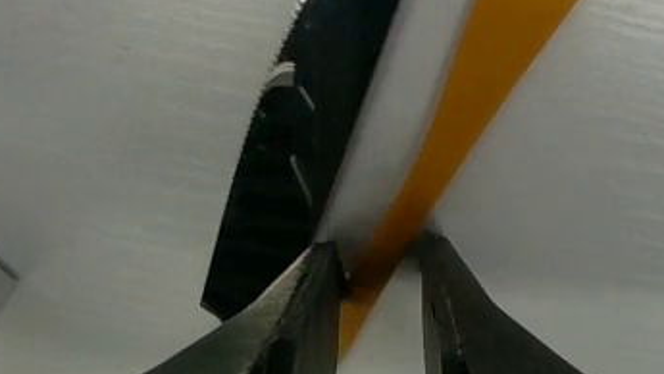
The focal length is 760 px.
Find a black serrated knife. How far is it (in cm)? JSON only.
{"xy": [303, 120], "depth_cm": 13.7}
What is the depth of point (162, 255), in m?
0.16
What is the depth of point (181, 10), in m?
0.13
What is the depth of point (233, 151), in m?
0.14
